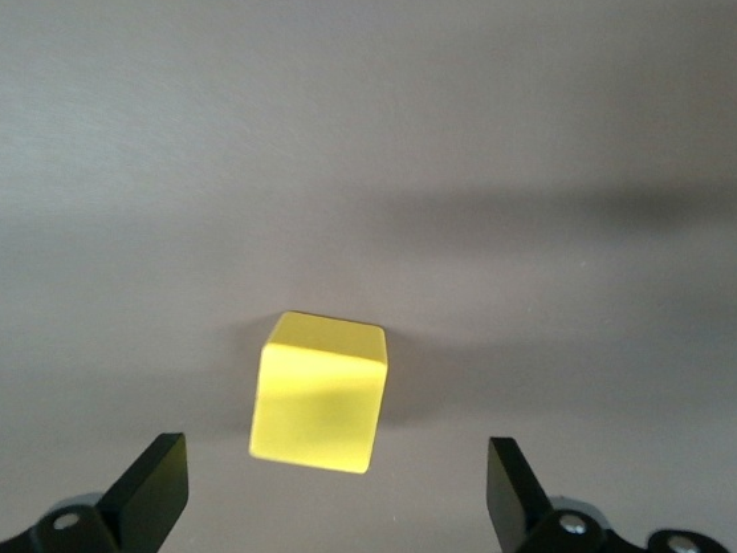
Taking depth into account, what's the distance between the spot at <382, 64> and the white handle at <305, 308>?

not in the image

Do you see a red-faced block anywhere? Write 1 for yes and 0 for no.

0

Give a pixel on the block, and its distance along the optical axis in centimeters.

<318, 391>, 20.6 cm

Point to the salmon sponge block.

not in this picture

